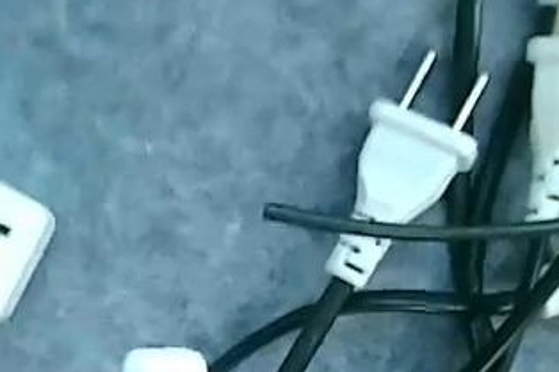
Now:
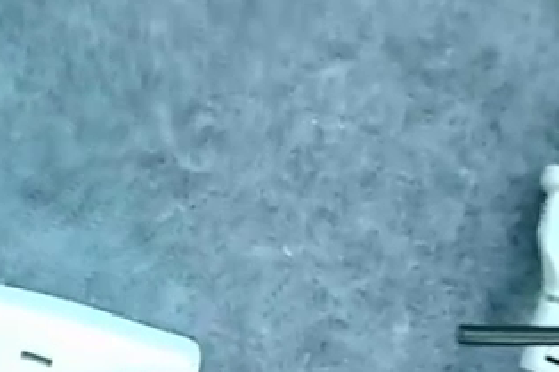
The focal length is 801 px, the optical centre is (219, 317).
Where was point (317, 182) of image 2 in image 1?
[184, 88]
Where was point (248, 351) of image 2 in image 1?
[99, 233]
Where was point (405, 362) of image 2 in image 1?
[232, 262]
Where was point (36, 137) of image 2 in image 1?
out of view
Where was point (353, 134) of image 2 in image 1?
[225, 49]
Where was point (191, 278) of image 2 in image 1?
[61, 156]
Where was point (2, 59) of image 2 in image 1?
out of view
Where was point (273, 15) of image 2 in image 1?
out of view
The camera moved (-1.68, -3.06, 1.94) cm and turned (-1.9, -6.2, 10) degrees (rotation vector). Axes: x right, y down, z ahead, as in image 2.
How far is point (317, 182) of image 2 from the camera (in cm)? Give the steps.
Same point in image 1: (184, 88)
Lens distortion: small
Without the rotation = (184, 88) rotated by (1.9, 6.2, -10) degrees = (228, 62)
Disparity in y = 62 - 182 = -120 px
Pixels from centre = 62 - 317 = -255 px
Depth = (focal length × move down - pixels from centre × move ahead) / disparity = (801 × (-3.06) - (-255) × 1.94) / (-120) = (-2451.06 - (-494.7)) / (-120) = -1956.36 / (-120) = 16.3 cm
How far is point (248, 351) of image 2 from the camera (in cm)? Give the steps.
Same point in image 1: (99, 233)
Lens distortion: small
Without the rotation = (99, 233) rotated by (1.9, 6.2, -10) degrees = (171, 222)
Disparity in y = 222 - 351 = -129 px
Pixels from centre = 222 - 317 = -95 px
Depth = (focal length × move down - pixels from centre × move ahead) / disparity = (801 × (-3.06) - (-95) × 1.94) / (-129) = (-2451.06 - (-184.3)) / (-129) = -2266.76 / (-129) = 17.6 cm
